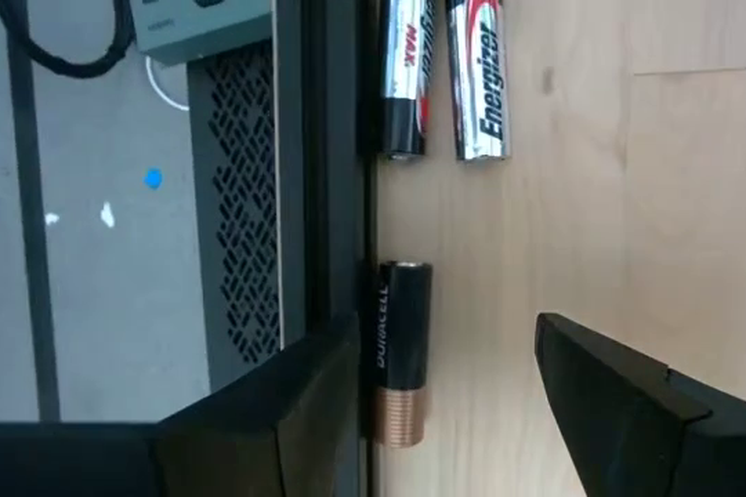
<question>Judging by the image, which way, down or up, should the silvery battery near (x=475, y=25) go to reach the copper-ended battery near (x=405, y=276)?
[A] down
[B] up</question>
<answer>[A]</answer>
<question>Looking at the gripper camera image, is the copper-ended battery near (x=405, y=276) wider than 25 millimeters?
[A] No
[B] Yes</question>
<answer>[A]</answer>
